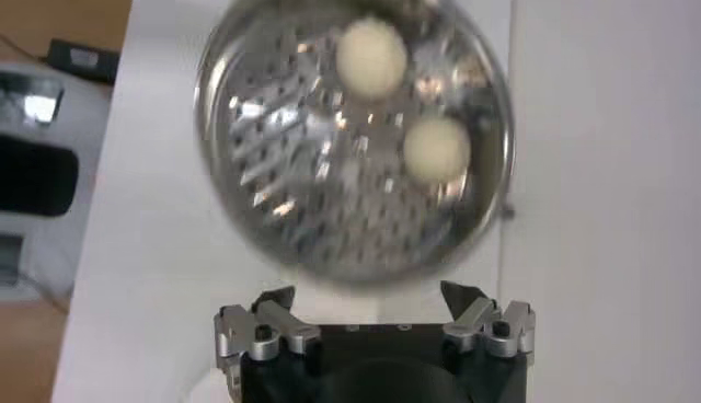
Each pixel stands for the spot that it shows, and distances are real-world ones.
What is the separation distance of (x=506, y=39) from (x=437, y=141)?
0.404 m

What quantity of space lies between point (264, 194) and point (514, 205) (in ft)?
1.420

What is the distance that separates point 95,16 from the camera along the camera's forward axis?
1.109m

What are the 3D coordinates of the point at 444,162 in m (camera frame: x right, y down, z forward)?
(0.090, -0.045, 0.357)

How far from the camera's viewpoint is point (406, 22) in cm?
37.9

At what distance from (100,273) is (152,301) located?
71mm

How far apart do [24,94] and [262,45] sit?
2.803ft

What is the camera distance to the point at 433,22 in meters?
0.370

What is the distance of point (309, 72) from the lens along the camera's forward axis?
37.7 cm

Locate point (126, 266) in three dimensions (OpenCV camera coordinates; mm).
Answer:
(-284, 73, 448)

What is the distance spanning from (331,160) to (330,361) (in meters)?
0.251

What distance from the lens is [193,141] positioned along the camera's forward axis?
0.487 m

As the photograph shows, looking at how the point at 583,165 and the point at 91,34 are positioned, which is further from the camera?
the point at 91,34

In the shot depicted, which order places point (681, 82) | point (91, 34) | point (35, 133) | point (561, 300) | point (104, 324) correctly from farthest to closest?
1. point (91, 34)
2. point (35, 133)
3. point (681, 82)
4. point (561, 300)
5. point (104, 324)

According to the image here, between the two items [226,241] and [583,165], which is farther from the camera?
[583,165]

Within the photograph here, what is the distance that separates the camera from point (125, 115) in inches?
18.52

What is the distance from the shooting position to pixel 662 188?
2.231 ft

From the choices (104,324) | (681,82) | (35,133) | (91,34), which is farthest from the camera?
(91,34)

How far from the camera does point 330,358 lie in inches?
5.99

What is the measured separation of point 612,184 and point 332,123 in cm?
57.2

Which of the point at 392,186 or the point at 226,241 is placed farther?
the point at 226,241

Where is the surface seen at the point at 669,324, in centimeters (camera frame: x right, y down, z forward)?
(57.9, 21.3, 65.3)

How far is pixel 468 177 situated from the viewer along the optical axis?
38.8cm
